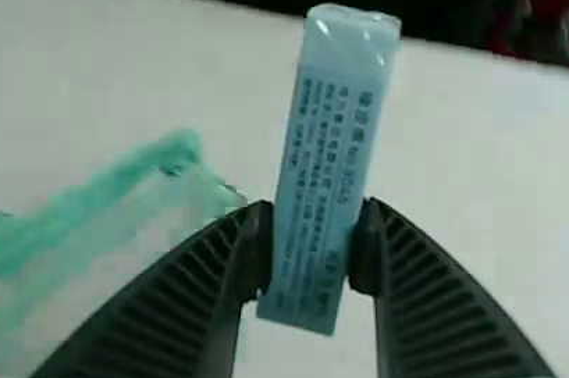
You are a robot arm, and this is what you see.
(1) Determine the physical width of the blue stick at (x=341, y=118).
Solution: 1.8cm
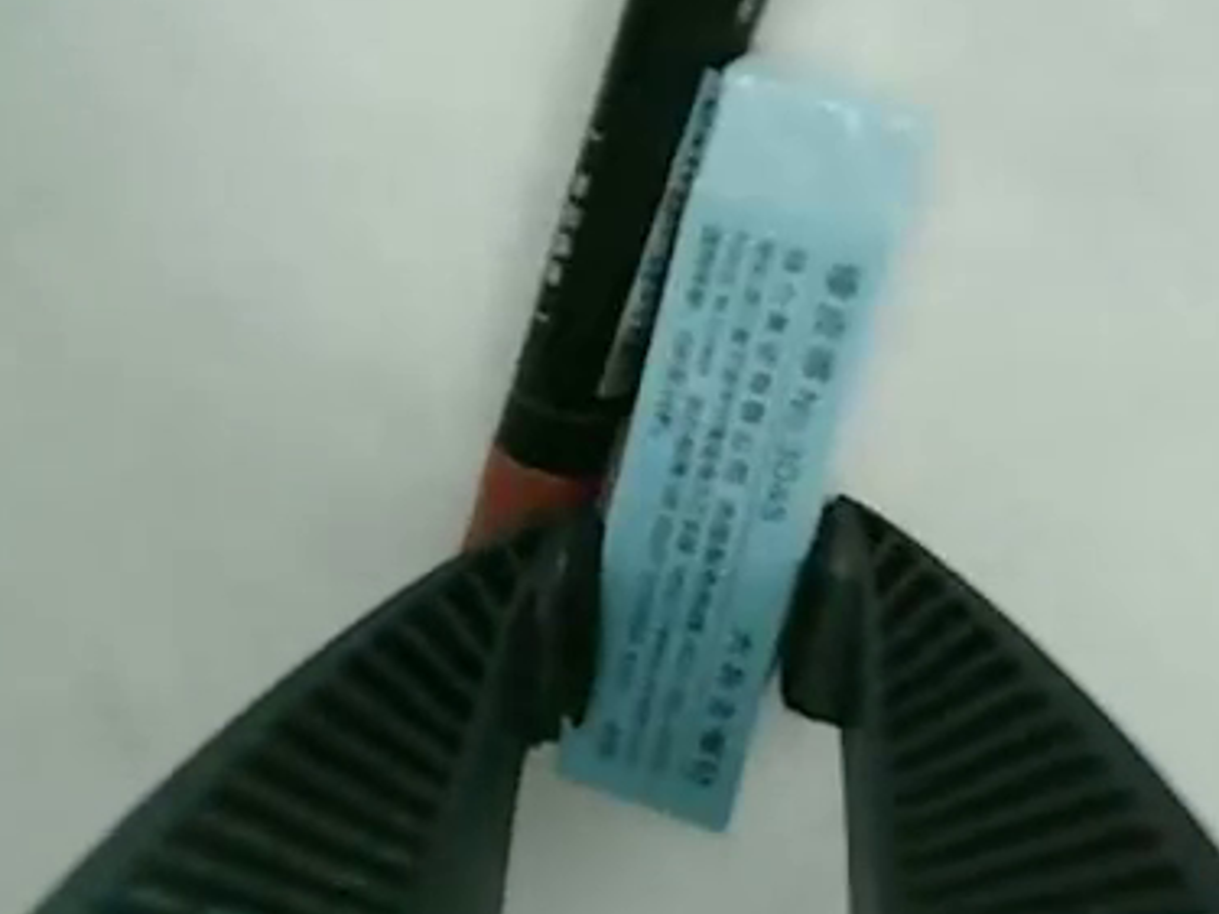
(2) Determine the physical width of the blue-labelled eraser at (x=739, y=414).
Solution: 1.7cm
